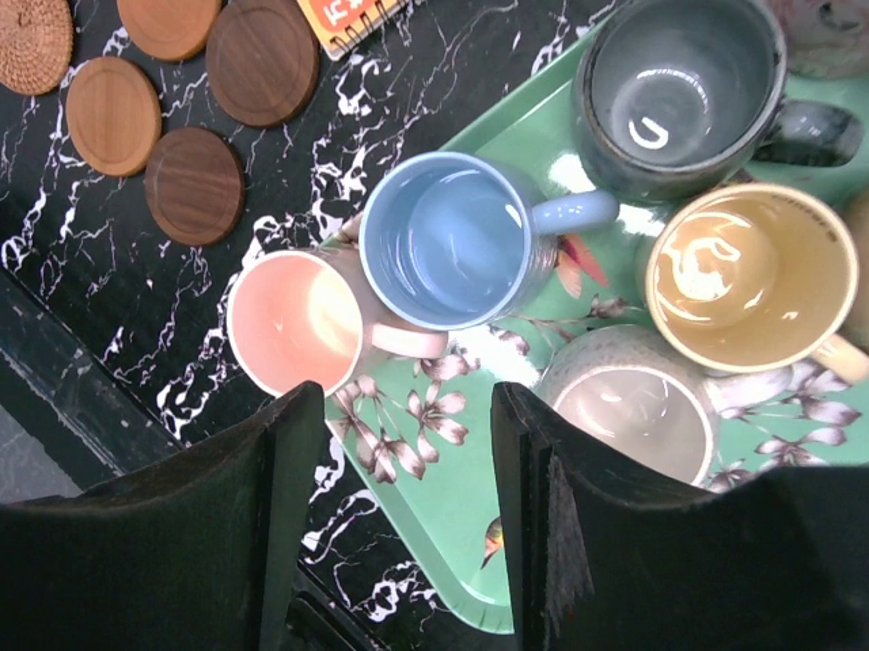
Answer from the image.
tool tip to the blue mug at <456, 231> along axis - 19.3 cm
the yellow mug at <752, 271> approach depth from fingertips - 13.0 cm
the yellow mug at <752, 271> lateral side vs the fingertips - right
